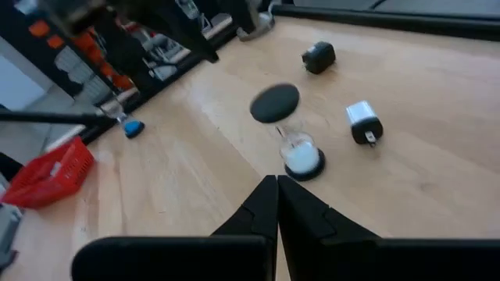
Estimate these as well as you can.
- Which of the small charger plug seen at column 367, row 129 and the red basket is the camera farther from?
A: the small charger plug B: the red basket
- B
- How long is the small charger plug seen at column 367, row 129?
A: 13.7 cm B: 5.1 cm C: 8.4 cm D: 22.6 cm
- B
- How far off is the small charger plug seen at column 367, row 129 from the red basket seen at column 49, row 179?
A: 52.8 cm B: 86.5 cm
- A
